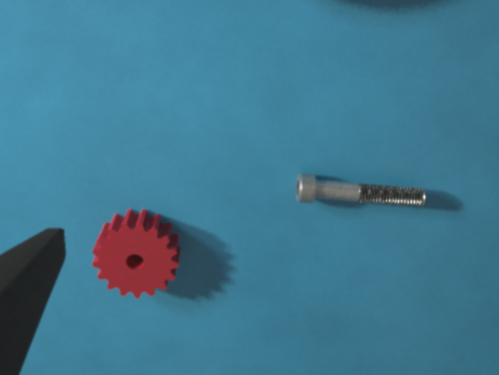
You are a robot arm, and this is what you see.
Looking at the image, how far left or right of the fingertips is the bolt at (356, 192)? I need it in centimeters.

Right 4.6 cm

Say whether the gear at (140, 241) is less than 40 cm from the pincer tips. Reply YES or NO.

YES

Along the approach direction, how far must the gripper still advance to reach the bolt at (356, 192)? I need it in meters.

0.164 m

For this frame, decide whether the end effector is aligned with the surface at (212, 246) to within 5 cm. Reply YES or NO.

NO

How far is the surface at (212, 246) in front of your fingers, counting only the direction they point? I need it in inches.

7.0 in

